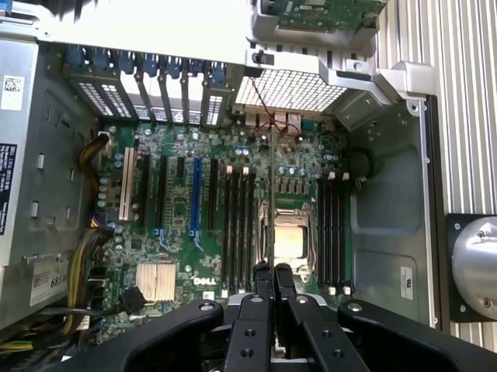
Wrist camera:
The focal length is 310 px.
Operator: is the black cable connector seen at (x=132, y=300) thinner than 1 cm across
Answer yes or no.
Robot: no
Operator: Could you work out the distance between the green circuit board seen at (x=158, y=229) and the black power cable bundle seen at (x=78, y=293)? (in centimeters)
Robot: 10.7
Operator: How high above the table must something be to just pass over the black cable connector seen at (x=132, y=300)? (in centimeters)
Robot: 5.1
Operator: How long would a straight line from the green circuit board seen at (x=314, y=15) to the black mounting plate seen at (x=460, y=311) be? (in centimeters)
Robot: 47.3
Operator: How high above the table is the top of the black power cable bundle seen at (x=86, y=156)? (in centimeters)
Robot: 7.1
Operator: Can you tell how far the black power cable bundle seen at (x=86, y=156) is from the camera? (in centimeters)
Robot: 30.1
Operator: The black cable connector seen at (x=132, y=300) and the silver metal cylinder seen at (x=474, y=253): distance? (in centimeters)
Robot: 45.9
